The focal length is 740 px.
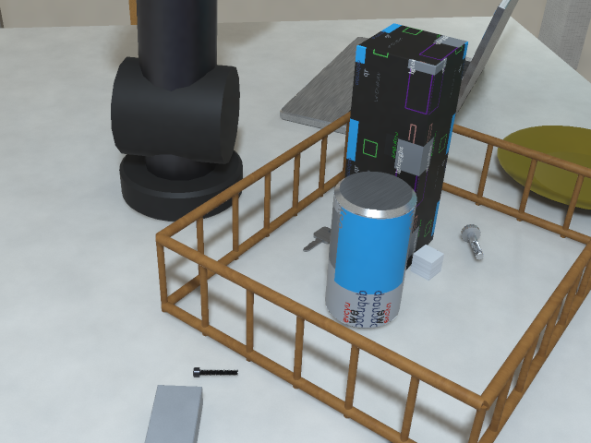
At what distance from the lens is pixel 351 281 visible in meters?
0.607

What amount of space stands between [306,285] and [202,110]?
0.192 meters

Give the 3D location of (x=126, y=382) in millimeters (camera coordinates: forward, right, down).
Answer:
(575, -131, 125)

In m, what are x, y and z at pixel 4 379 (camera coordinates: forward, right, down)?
(0.572, -0.225, 0.122)

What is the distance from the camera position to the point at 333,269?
0.617m

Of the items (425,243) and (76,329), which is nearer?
(76,329)

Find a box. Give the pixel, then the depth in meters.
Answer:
(406, 114), 0.617 meters

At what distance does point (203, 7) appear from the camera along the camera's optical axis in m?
0.681

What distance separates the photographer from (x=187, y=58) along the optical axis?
69.3cm

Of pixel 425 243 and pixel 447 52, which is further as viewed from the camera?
pixel 425 243

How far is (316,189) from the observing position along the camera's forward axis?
0.799 m

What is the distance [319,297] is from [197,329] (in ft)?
0.378

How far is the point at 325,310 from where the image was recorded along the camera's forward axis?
653mm

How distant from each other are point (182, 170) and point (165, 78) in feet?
0.318

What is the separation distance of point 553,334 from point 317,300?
20.3 cm

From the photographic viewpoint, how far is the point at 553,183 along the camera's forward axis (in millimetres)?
841

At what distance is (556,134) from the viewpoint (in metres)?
0.919

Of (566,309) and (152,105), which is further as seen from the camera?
(152,105)
